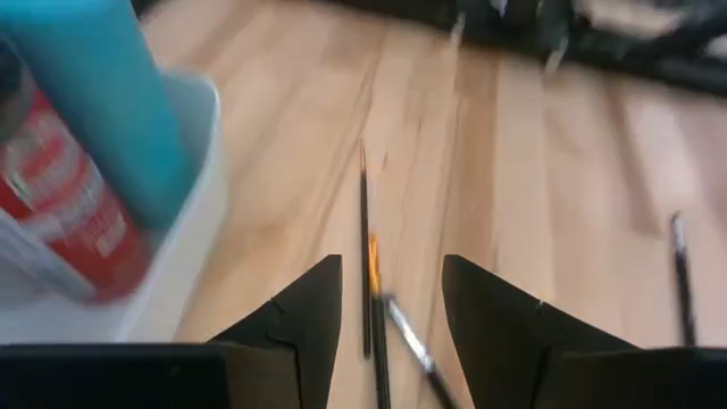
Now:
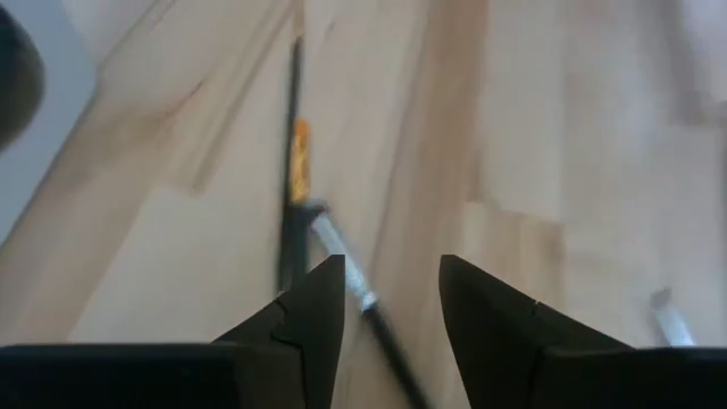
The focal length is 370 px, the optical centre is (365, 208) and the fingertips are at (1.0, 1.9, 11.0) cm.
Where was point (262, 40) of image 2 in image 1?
[338, 170]
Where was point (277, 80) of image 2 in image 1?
[352, 201]
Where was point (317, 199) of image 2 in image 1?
[387, 290]
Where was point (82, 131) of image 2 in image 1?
[222, 236]
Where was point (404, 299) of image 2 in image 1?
[449, 361]
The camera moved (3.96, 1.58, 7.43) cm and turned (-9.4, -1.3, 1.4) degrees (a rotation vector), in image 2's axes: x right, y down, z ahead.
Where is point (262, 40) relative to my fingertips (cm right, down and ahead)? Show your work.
Match in image 1: (338, 170)
Lens distortion: small
With the camera's turn undone = (338, 170) rotated by (9.4, 1.3, -1.4) degrees = (344, 108)
Parallax in x = 344 - 262 = 82 px
Pixels from centre = 344 - 365 = -21 px
Depth = (focal length * move right - pixels from centre * move ahead) / parallax = (370 * 3.96 - (-21) * 7.43) / 82 = (1465.2 - (-156.03)) / 82 = 1621.23 / 82 = 19.8 cm
Right of the camera = (x - centre x) * depth / focal length = (262 - 365) * 19.8 / 370 = -5.5 cm
Down from the camera = (y - centre y) * depth / focal length = (40 - 208) * 19.8 / 370 = -9.0 cm
From the fingertips = (right, down, depth) - fingertips = (-5.5, -9.0, 19.8) - (1.0, 1.9, 11.0) = (-6.5, -10.9, 8.8) cm
Would the fingertips close on that exact spot? no
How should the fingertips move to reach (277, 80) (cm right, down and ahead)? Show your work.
Match in image 1: (352, 201)
Lens distortion: small
With the camera's turn undone = (352, 201) rotated by (9.4, 1.3, -1.4) degrees = (359, 140)
Parallax in x = 359 - 277 = 82 px
Pixels from centre = 359 - 365 = -6 px
Depth = (focal length * move right - pixels from centre * move ahead) / parallax = (370 * 3.96 - (-6) * 7.43) / 82 = (1465.2 - (-44.58)) / 82 = 1509.78 / 82 = 18.4 cm
Right of the camera = (x - centre x) * depth / focal length = (277 - 365) * 18.4 / 370 = -4.4 cm
Down from the camera = (y - centre y) * depth / focal length = (80 - 208) * 18.4 / 370 = -6.4 cm
From the fingertips = (right, down, depth) - fingertips = (-4.4, -6.4, 18.4) - (1.0, 1.9, 11.0) = (-5.4, -8.3, 7.4) cm
Would the fingertips close on that exact spot? no
